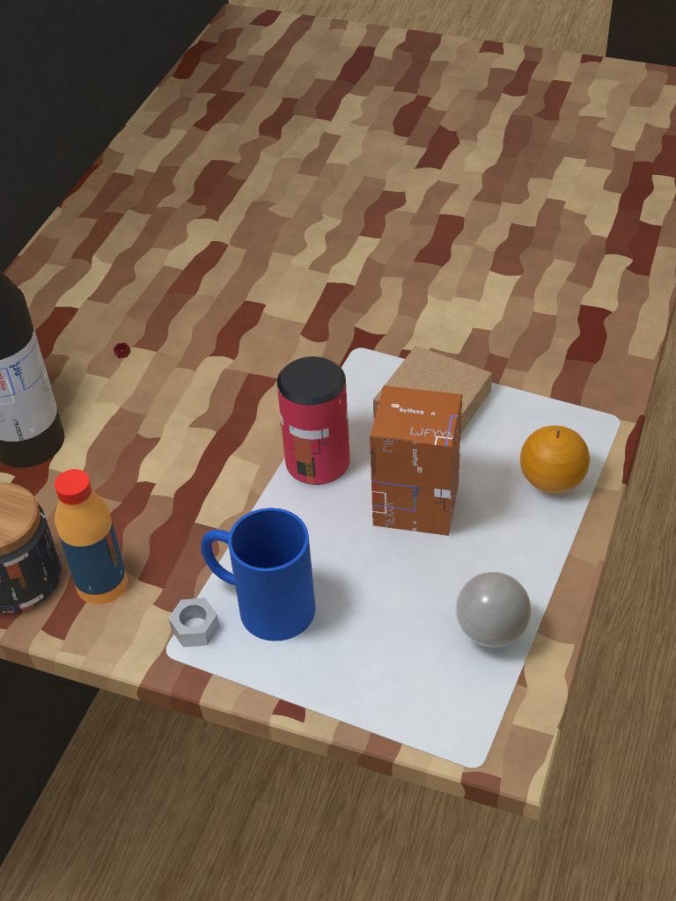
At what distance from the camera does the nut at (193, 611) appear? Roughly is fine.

1.2 m

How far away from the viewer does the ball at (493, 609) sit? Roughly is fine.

1.1 m

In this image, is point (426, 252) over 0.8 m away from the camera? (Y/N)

Y

